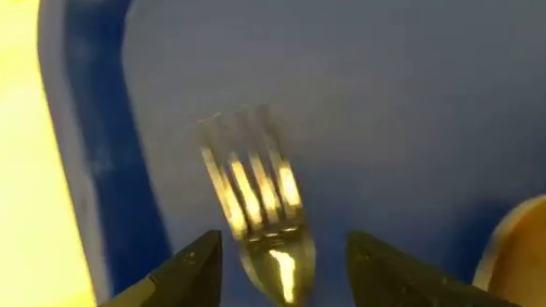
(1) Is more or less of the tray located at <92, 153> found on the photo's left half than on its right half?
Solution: more
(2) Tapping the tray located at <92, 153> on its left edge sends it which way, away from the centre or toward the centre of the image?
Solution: toward the centre
